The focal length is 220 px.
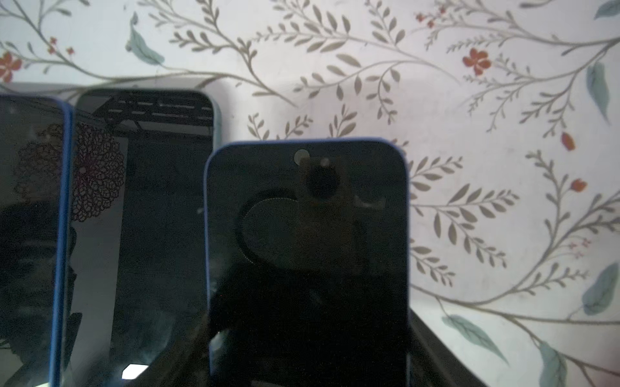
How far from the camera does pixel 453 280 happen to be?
0.116 meters

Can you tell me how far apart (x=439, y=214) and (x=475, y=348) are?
0.224 ft

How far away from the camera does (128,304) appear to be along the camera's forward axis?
104 millimetres

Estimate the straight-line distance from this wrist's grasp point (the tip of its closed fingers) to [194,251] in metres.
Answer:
0.059

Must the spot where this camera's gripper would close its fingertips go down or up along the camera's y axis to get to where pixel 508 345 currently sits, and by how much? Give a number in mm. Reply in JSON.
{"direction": "down", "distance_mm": 28}

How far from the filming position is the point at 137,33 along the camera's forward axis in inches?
4.71

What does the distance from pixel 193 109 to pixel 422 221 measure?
0.131m

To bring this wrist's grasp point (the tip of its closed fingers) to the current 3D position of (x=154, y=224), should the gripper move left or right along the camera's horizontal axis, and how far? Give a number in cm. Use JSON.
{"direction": "left", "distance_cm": 7.4}

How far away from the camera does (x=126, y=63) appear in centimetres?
11.9

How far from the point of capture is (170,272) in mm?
105

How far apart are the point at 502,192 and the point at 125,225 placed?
197 mm

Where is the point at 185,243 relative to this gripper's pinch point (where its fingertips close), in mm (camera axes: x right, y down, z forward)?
(-58, -25, 11)

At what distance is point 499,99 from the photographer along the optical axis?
122mm

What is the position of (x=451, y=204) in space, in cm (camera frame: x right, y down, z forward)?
(7.9, 0.9, 11.8)

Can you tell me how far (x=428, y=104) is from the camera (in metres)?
0.121

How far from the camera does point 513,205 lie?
11.9cm

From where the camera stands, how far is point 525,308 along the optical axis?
11.6 cm

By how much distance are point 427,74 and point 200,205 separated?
5.45 inches

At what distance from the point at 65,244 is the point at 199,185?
0.069m

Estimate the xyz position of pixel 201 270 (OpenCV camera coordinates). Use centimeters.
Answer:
(-5.1, 3.8, 10.5)

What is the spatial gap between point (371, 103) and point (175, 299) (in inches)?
5.40

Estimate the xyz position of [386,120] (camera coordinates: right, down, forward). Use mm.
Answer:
(43, -35, 120)
